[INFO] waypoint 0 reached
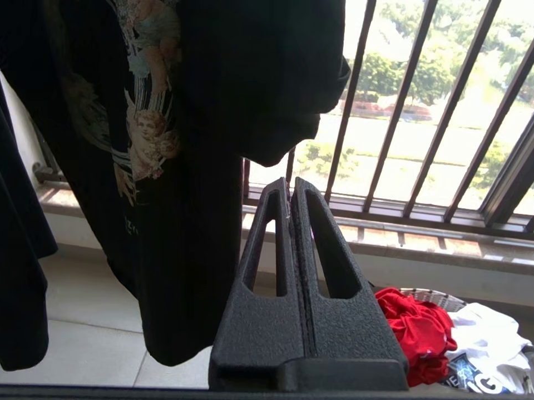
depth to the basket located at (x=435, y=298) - 916 mm
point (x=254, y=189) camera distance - 1190 mm
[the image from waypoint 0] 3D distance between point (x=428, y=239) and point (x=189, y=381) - 855 mm
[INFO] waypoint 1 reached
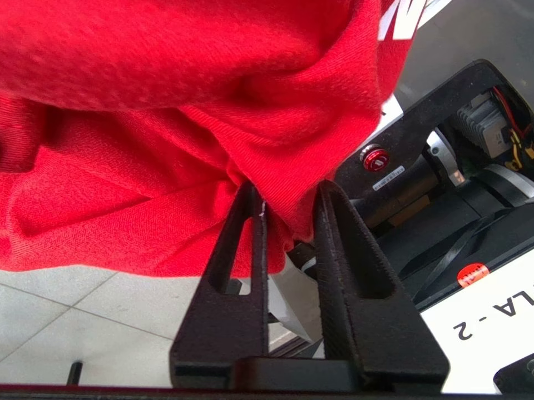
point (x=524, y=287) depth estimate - 202 mm
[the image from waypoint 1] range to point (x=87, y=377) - 1044 mm
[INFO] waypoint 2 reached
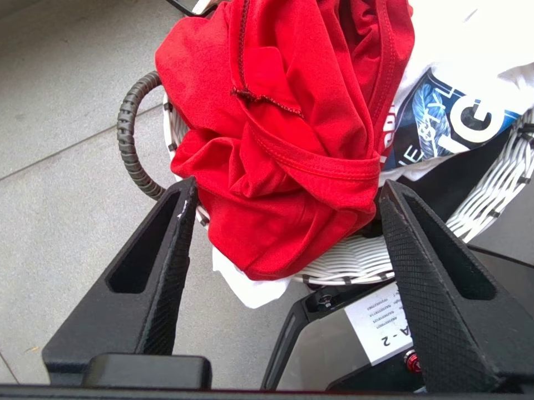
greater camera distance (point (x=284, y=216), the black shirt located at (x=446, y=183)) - the black shirt located at (x=446, y=183)
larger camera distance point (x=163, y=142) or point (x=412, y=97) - point (x=163, y=142)
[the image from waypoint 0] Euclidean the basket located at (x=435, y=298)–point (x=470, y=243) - 337 mm
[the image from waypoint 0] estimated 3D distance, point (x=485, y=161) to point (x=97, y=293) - 1323 mm
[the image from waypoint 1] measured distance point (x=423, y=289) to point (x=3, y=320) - 904 mm
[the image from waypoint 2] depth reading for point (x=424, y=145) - 335 mm
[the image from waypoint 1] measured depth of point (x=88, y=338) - 920 mm
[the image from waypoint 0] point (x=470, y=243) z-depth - 1148 mm
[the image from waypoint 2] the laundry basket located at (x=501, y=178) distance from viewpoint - 370 mm
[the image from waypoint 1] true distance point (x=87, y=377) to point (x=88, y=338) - 221 mm
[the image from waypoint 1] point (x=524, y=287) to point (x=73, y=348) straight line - 1036 mm
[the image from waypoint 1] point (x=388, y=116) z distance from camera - 347 mm
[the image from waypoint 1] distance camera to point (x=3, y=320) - 785 mm
